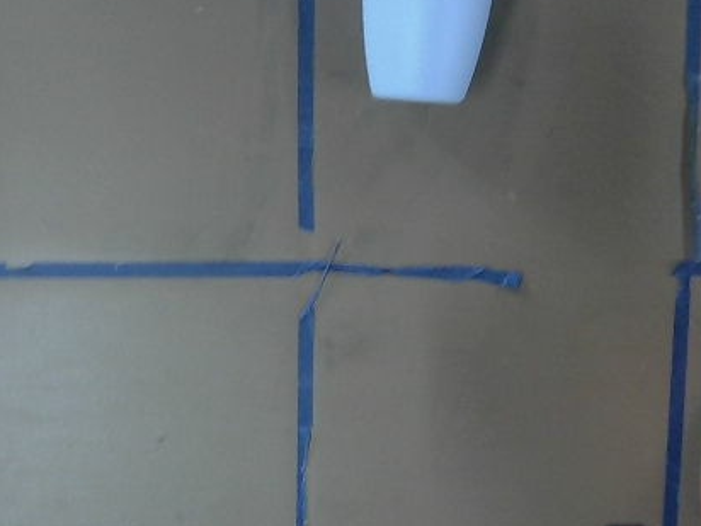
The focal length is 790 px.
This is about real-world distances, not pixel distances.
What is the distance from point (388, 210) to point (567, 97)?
12.9 centimetres

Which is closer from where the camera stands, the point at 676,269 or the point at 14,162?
the point at 14,162

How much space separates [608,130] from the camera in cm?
49.9

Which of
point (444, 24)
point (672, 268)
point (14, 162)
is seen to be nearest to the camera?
point (444, 24)

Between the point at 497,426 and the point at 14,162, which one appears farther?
the point at 497,426

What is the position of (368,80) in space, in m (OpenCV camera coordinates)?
(0.011, -0.112, 0.487)

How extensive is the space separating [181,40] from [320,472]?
0.939ft

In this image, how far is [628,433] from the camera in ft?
1.703

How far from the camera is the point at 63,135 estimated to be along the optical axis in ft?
1.569

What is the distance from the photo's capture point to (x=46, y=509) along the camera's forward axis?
0.501 meters

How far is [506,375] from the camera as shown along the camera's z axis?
0.510m

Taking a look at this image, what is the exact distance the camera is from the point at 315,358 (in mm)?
502

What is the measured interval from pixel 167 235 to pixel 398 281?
0.148m

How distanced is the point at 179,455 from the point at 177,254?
0.130 metres

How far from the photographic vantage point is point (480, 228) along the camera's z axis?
0.500 meters

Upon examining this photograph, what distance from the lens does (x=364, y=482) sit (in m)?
0.512

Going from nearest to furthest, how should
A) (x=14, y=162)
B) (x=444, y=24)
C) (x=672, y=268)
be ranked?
(x=444, y=24) → (x=14, y=162) → (x=672, y=268)

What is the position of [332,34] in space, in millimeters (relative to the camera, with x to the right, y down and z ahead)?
(-11, -140, 484)

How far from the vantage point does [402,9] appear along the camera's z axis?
1.391ft

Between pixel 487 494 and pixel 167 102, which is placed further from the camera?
pixel 487 494

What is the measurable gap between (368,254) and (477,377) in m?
0.105

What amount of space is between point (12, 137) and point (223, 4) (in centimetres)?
15.4

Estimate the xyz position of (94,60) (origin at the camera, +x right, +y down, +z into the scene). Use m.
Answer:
(-0.157, -0.124, 0.475)
